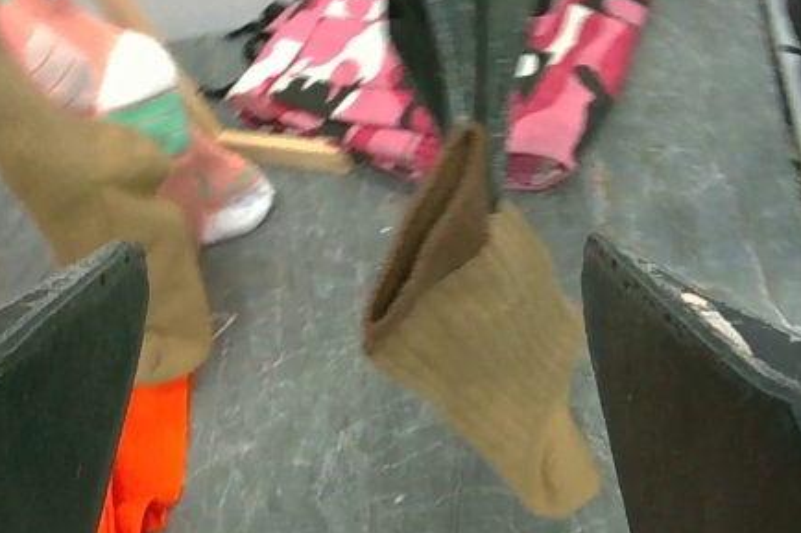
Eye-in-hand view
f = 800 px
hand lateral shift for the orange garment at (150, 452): Left: 13.7 centimeters
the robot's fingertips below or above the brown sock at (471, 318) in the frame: Above
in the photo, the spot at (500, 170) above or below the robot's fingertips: Above
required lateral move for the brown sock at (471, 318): Right
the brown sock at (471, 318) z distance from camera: 24.3 centimeters
